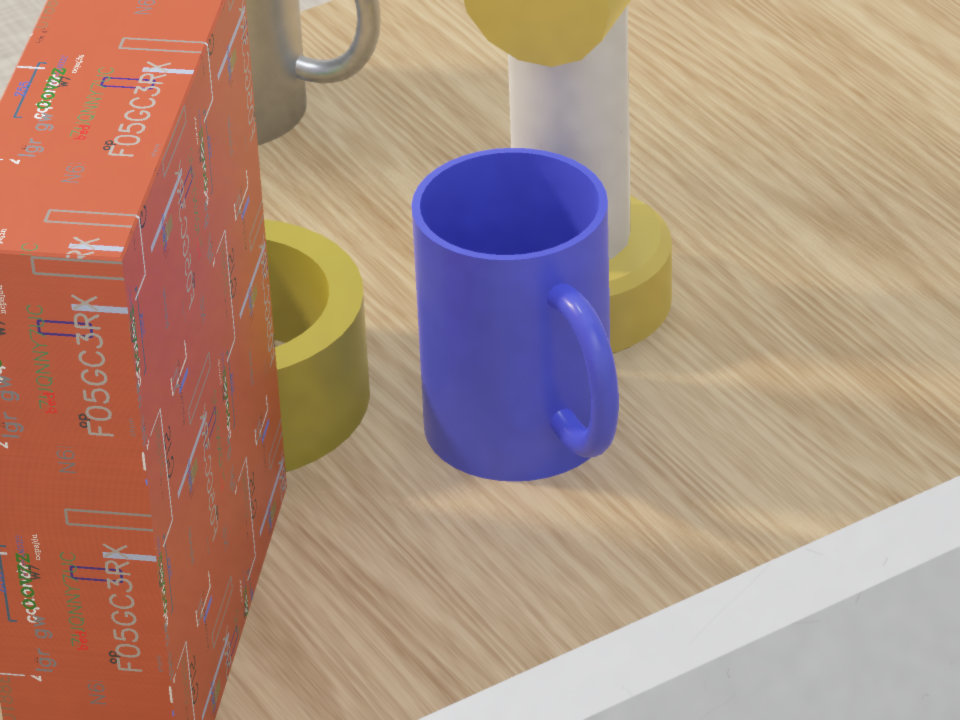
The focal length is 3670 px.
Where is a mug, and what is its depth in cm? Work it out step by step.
Location: (514, 314)
Endpoints: (506, 148), (525, 480)
Span in the image = √((525 − 506)² + (480 − 148)²) = 333 px
Physical span ≈ 12.2 cm
Distance = focal length × physical span / span in the image = 3670 × 12.2 / 333 = 134.5 cm
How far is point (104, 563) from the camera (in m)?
1.156
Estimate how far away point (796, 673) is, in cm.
82.5
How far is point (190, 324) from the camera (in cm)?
117.7
